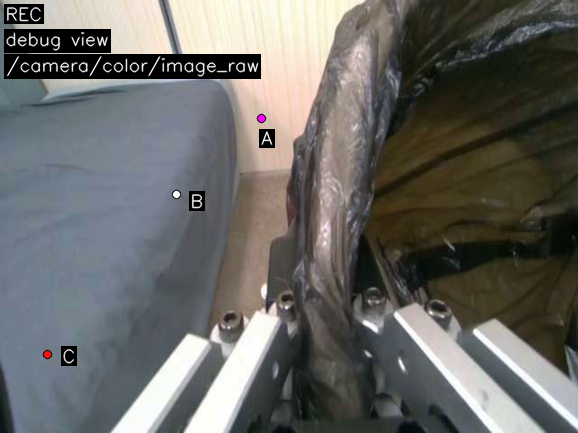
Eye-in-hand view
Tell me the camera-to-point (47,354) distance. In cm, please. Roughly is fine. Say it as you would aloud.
Twenty-nine centimetres.

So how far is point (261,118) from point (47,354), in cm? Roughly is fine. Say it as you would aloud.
Seventy centimetres.

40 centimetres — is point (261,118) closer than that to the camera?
No.

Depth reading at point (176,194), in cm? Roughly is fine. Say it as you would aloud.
Forty-seven centimetres.

